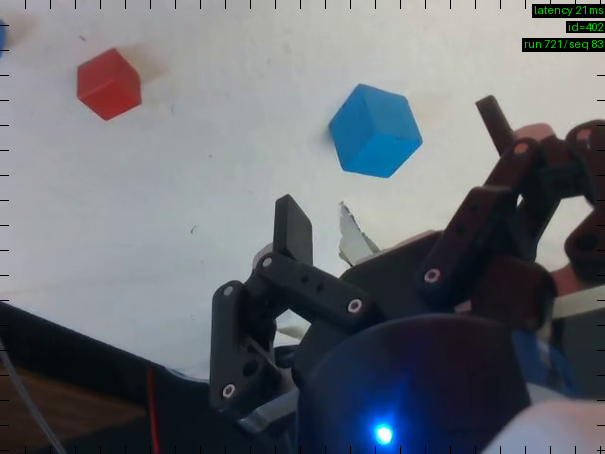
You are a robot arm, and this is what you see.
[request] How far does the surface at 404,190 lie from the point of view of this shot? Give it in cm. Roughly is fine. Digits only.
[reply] 61
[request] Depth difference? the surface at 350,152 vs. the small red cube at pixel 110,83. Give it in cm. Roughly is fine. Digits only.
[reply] 9
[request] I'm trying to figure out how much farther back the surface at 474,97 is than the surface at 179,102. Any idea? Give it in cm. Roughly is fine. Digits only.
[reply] 7
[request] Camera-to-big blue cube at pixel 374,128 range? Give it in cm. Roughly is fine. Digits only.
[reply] 43
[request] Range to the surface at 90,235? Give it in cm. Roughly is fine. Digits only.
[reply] 56
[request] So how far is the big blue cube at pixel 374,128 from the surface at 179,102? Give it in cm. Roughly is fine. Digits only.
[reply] 15
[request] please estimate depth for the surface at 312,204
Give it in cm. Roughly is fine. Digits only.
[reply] 59
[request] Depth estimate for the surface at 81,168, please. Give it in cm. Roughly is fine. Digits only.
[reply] 47
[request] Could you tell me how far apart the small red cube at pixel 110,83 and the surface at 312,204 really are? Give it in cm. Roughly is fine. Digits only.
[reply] 27
